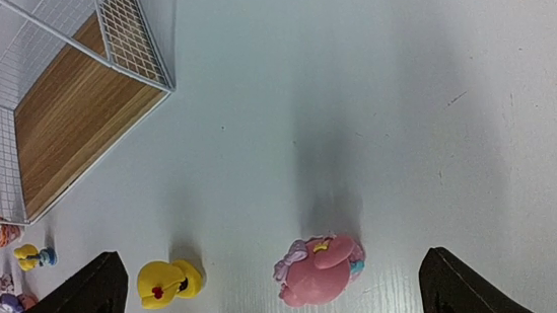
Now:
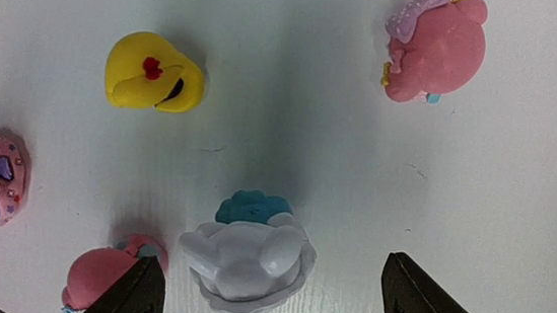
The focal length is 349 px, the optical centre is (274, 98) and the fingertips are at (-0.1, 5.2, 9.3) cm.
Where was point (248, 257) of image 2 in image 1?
out of view
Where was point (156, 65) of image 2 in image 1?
[160, 289]
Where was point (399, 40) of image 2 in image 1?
[281, 278]
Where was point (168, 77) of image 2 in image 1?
[171, 291]
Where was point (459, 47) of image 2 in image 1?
[310, 288]
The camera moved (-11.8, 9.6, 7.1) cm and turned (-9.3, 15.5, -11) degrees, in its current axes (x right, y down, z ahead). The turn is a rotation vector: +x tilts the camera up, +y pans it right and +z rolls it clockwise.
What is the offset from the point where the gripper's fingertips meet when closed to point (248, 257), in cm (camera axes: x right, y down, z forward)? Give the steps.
In image 1: out of view, so can't triangulate
Depth by eye ~ 11.0 cm
Right of the camera ~ -0.9 cm
Down from the camera ~ 5.4 cm
Offset = (right, down, depth) - fingertips = (-0.9, 5.4, 11.0) - (-0.1, 5.2, 9.3) = (-0.8, 0.2, 1.7) cm
Between the fingers? maybe
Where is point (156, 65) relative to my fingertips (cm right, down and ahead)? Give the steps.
In image 1: (160, 289)
Lens distortion: too large to triangulate
Depth by eye ~ 13.6 cm
Right of the camera ~ -4.8 cm
Down from the camera ~ -1.4 cm
Offset = (right, down, depth) - fingertips = (-4.8, -1.4, 13.6) - (-0.1, 5.2, 9.3) = (-4.7, -6.6, 4.3) cm
Between the fingers? no
